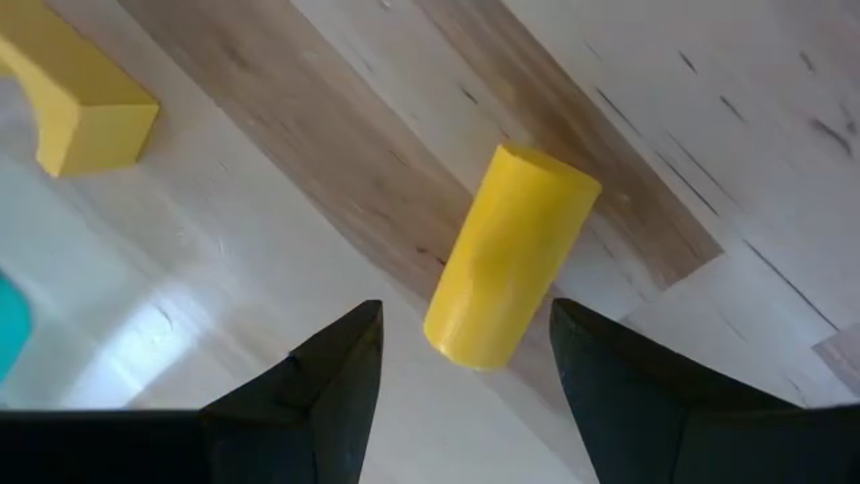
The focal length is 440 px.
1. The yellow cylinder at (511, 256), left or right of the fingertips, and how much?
It's 1.0 cm to the right.
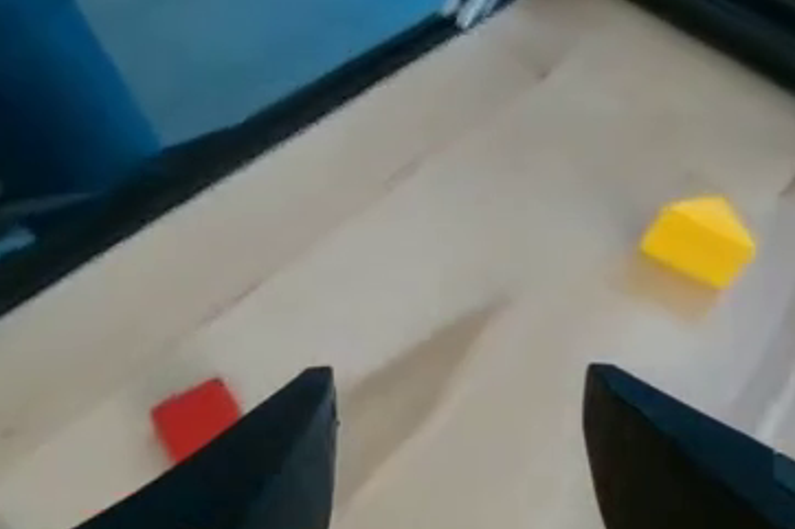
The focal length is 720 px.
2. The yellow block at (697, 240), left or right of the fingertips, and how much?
It's 11.3 cm to the right.
